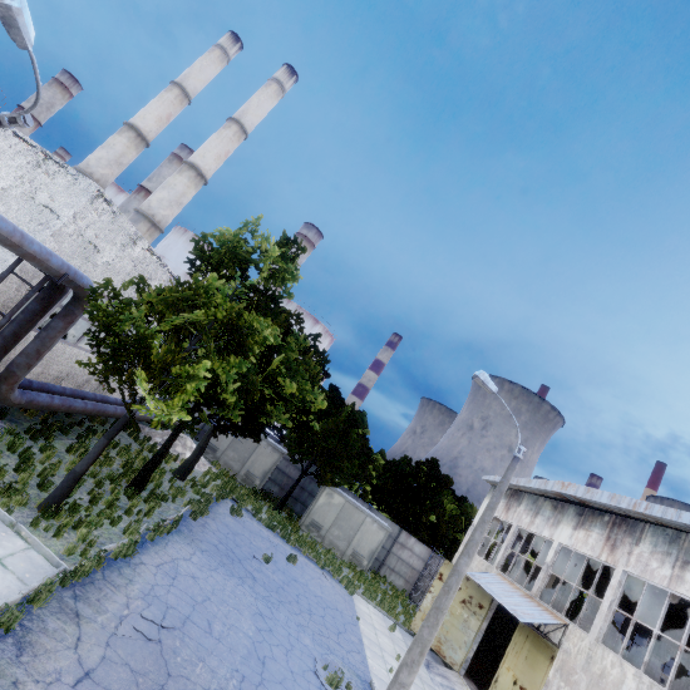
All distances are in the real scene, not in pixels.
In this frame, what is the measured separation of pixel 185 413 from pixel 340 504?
20252mm

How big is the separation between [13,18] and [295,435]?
86.6ft

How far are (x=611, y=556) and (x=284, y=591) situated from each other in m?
12.8

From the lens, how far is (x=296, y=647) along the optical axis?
13.0 meters

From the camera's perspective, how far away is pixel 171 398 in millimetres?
11334

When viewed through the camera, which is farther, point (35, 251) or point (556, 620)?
point (556, 620)

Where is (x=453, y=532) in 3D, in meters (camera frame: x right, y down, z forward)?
(8.76, 15.15, 33.72)

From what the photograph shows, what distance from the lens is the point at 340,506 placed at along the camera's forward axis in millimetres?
28521

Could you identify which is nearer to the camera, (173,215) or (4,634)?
(4,634)

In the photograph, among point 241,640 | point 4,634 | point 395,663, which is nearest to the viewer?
point 4,634

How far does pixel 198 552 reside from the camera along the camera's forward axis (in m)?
14.4

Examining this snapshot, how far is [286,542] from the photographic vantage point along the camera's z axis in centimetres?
2288

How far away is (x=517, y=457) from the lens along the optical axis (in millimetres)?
12992

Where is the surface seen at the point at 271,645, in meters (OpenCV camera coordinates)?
(-2.16, 8.68, 12.13)

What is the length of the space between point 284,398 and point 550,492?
1534cm

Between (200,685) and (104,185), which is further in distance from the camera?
(104,185)

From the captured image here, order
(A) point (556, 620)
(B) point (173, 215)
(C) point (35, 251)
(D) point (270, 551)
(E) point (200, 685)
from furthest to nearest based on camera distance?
(B) point (173, 215) → (D) point (270, 551) → (A) point (556, 620) → (C) point (35, 251) → (E) point (200, 685)

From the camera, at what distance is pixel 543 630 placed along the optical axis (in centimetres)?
1594

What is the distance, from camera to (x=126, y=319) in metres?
10.9

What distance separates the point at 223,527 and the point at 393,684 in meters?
9.78

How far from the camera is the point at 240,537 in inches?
734

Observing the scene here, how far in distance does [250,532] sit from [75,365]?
11.3m

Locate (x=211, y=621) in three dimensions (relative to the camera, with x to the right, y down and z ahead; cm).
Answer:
(-361, 739, 1116)
